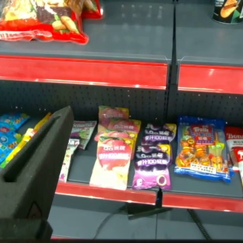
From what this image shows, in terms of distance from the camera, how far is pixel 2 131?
2.604 feet

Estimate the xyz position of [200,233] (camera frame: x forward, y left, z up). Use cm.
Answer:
(84.7, -31.4, -44.1)

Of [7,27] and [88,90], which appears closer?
[7,27]

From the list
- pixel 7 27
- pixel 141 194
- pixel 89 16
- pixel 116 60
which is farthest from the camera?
pixel 141 194

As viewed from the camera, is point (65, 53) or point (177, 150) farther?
point (177, 150)

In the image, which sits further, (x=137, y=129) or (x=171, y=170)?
(x=137, y=129)

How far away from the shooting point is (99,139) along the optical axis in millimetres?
733

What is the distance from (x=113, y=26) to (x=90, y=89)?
1.180 ft

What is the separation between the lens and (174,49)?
38.1 cm

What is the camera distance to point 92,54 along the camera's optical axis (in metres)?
0.364

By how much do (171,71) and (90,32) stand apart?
18.3 centimetres

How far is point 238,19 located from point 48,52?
367mm

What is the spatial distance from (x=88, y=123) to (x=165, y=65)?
51.8cm

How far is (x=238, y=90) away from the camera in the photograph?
0.325 meters

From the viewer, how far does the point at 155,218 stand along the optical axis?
891mm

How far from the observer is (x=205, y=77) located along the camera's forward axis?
1.078 ft

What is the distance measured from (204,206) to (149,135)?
27.4 cm

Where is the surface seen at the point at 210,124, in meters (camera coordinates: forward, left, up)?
(0.725, -0.300, -0.011)

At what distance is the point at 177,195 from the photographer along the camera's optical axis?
0.602m

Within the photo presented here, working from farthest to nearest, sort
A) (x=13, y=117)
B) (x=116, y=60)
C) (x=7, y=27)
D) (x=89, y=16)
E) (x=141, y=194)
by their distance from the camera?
(x=13, y=117)
(x=141, y=194)
(x=89, y=16)
(x=7, y=27)
(x=116, y=60)

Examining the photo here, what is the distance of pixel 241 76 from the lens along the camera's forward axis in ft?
1.044

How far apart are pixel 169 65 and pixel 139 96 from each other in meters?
0.425

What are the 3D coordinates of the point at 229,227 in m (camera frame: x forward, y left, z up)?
(0.862, -0.438, -0.432)
